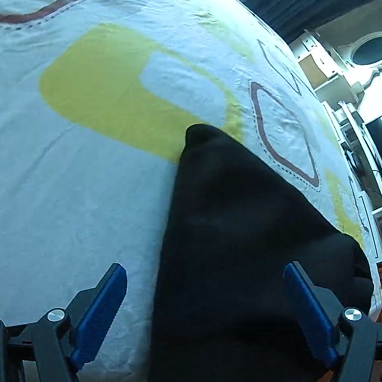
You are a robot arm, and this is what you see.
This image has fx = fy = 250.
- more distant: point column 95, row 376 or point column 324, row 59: point column 324, row 59
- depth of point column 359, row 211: 0.668 meters
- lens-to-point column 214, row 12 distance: 0.574 meters
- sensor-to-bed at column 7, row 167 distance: 0.119 meters
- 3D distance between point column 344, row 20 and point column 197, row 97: 3.453 meters
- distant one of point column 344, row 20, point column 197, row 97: point column 344, row 20
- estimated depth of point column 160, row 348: 0.125 meters
